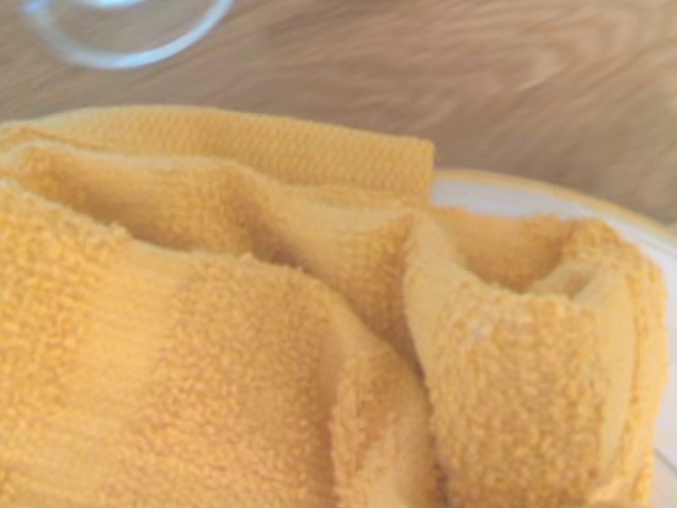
(1) Estimate the real-world distance between pixel (305, 39) and pixel (73, 49). Round it.
Solution: 3 in
